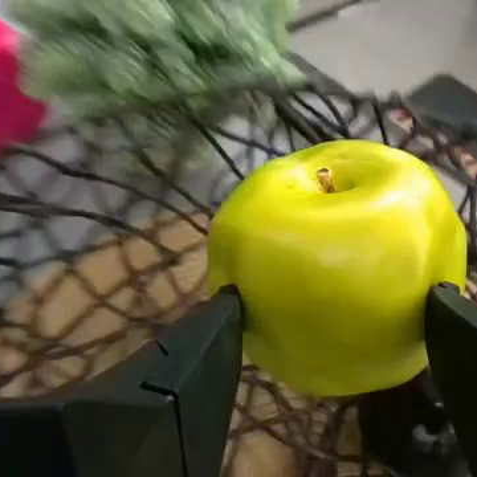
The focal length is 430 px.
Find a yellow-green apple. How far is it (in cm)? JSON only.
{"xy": [335, 265], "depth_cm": 9.0}
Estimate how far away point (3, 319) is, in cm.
16.9
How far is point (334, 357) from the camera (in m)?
0.097
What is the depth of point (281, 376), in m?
0.104
